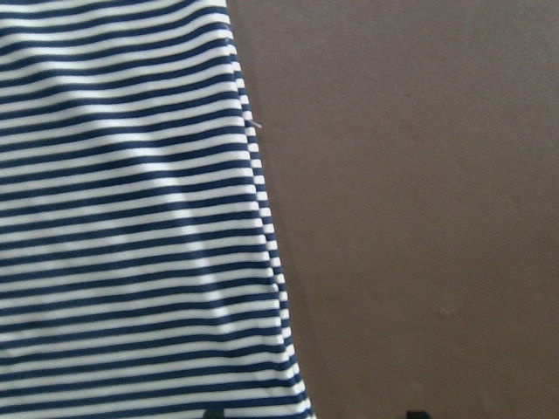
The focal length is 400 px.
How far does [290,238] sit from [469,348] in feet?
0.26

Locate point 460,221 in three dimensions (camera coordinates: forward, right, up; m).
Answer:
(0.154, 0.069, -0.005)

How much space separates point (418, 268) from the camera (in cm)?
15.4

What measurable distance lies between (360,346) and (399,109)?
9.2 cm

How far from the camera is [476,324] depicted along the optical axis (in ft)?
0.50

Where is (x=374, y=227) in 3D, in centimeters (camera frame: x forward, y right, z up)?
(15.4, 3.6, -0.7)

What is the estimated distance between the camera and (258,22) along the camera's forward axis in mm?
158

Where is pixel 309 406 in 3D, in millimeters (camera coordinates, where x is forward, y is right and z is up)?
(148, 11, -73)

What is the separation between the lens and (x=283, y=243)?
0.15 metres

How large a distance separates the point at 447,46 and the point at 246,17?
0.08 meters

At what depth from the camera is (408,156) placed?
15.5cm

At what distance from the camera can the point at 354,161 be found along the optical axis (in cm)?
15.5

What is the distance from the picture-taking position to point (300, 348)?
0.15 meters

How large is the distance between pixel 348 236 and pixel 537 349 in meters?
0.08

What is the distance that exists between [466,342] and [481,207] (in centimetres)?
5.2

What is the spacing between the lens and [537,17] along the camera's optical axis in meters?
0.15

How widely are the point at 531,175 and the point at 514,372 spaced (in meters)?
0.07

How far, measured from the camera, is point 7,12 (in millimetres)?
157
